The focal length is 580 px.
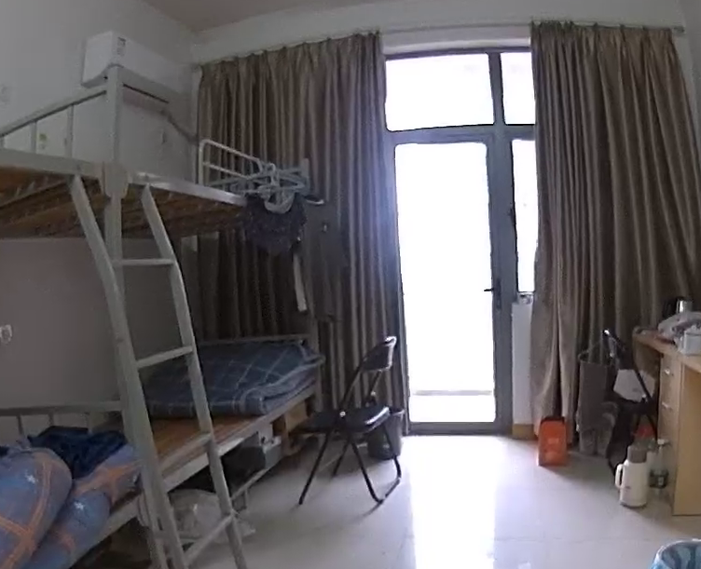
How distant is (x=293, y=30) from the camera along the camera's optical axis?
3.816 meters

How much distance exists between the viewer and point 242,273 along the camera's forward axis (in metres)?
3.812

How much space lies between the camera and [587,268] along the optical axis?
3212mm

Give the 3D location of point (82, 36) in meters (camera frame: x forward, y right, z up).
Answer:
(2.810, -1.513, 1.505)

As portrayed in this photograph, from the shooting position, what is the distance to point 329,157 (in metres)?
3.644

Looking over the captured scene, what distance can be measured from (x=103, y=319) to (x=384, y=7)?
266.3 cm

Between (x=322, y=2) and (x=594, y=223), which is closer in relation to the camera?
(x=594, y=223)

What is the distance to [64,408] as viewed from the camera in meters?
1.766

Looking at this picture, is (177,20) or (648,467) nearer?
(648,467)

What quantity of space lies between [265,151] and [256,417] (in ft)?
6.193

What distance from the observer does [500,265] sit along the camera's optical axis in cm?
354.9

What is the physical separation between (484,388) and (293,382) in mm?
1265

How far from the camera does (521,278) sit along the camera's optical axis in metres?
3.507

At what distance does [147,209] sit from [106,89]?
44.6cm

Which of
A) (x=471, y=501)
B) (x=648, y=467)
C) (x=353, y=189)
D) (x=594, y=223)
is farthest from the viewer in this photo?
(x=353, y=189)

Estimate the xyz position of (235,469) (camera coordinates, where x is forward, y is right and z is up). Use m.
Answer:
(2.793, -0.604, -0.920)

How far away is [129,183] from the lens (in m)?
1.790

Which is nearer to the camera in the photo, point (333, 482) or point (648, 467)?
point (648, 467)

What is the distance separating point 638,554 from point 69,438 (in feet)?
6.736

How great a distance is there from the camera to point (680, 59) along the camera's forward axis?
10.237ft

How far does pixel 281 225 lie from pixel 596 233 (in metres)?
1.801

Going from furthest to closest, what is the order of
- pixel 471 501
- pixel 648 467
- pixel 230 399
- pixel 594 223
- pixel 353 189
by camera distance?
pixel 353 189, pixel 594 223, pixel 230 399, pixel 471 501, pixel 648 467

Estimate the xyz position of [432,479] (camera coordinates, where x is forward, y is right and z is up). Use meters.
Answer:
(2.808, 0.417, -0.996)
